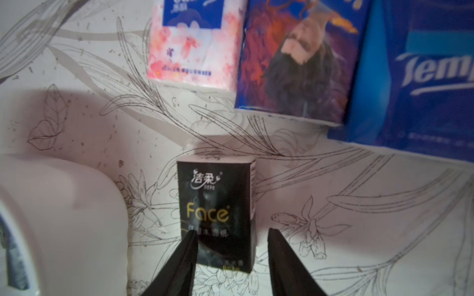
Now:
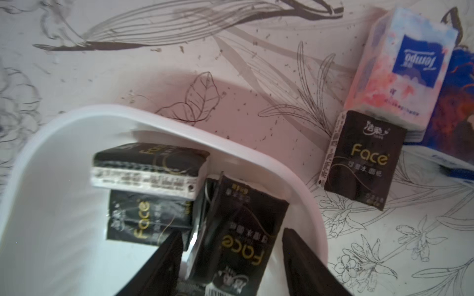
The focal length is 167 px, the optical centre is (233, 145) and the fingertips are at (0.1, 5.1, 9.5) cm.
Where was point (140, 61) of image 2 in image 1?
[8, 92]
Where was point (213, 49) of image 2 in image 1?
[51, 60]
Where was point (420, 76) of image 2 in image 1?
[200, 17]
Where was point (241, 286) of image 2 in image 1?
out of view
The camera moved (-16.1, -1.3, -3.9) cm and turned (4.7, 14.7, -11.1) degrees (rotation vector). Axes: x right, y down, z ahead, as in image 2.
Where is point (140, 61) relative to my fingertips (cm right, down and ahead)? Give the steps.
Same point in image 1: (8, 92)
Lens distortion: small
Without the rotation = (8, 92) rotated by (-4.7, -14.7, 11.1) degrees = (-137, 14)
Parallax in x = -137 − 140 = -277 px
Pixels from centre = -137 − 233 = -370 px
Depth = (focal length × move right − pixels from centre × move ahead) ÷ parallax = (167 × (-16.1) − (-370) × (-3.9)) ÷ (-277) = (-2688.7 − 1443) ÷ (-277) = -4131.7 ÷ (-277) = 14.9 cm
Right of the camera ≈ -8.3 cm
Down from the camera ≈ -7.0 cm
Offset = (right, down, depth) − fingertips = (-8.3, -7.0, 14.9) − (0.1, 5.1, 9.5) = (-8.4, -12.1, 5.4) cm
Between the fingers? no
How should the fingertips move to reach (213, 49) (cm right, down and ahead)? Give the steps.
Same point in image 1: (51, 60)
Lens distortion: small
Without the rotation = (51, 60) rotated by (-4.7, -14.7, 11.1) degrees = (-34, -2)
Parallax in x = -34 − 213 = -247 px
Pixels from centre = -34 − 233 = -267 px
Depth = (focal length × move right − pixels from centre × move ahead) ÷ parallax = (167 × (-16.1) − (-267) × (-3.9)) ÷ (-247) = (-2688.7 − 1041.3) ÷ (-247) = -3730 ÷ (-247) = 15.1 cm
Right of the camera ≈ -1.8 cm
Down from the camera ≈ -8.1 cm
Offset = (right, down, depth) − fingertips = (-1.8, -8.1, 15.1) − (0.1, 5.1, 9.5) = (-1.9, -13.2, 5.6) cm
Between the fingers? no
